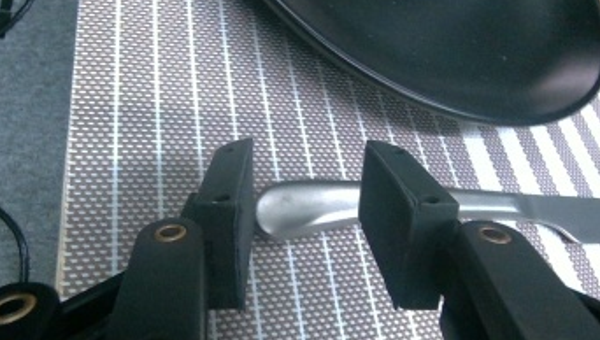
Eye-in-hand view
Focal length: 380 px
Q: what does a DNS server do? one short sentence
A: It translates domain names into IP addresses.
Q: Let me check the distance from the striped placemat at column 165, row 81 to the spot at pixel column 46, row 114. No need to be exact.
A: 786mm
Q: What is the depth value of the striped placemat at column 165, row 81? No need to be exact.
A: 128mm
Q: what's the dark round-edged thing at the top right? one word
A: Plate
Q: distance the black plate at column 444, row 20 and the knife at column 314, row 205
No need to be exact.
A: 124mm
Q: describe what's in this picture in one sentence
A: A black gripper is positioned around the handle of a metal knife lying on a striped woven placemat, with a black plate nearby.
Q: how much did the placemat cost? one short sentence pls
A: I can't tell its price from the photo.
